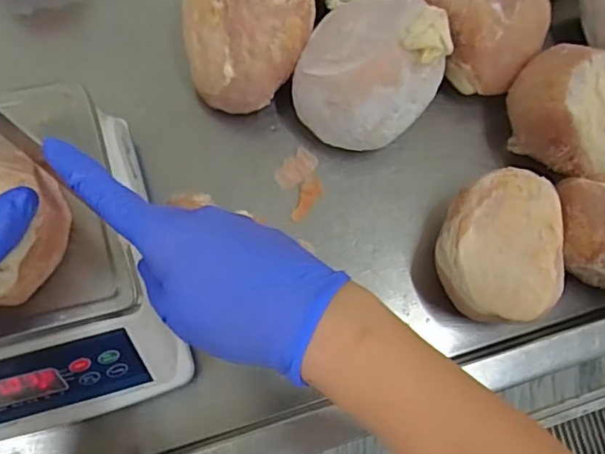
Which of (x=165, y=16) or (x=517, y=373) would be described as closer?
(x=517, y=373)

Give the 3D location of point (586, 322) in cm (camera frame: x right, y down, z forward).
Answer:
(28.5, 9.6, 53.8)

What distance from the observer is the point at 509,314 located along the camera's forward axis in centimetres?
48.7

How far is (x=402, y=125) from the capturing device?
1.874 ft

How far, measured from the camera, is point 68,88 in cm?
44.5

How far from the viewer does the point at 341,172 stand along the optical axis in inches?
23.76

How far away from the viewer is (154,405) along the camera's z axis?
0.527 m

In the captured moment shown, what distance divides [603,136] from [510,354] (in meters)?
0.221

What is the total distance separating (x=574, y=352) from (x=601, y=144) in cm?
19.7

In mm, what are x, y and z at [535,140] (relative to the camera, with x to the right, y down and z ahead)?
(234, -83, 574)

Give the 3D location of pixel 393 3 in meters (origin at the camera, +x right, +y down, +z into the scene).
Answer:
(0.085, -0.195, 0.552)

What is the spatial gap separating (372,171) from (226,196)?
15.3 centimetres

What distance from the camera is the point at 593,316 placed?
21.74 inches

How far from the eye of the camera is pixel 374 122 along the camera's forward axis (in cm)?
55.5

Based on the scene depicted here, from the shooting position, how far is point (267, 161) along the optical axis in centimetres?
60.4

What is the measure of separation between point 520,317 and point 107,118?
15.40 inches

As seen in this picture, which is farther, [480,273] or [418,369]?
[480,273]

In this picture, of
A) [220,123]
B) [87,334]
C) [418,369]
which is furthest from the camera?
[220,123]

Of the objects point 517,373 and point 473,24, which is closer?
point 517,373

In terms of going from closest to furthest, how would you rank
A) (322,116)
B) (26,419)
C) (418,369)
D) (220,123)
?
(418,369), (26,419), (322,116), (220,123)

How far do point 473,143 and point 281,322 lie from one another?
0.440 metres

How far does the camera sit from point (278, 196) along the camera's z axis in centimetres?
59.0

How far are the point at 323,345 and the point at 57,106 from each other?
292 millimetres
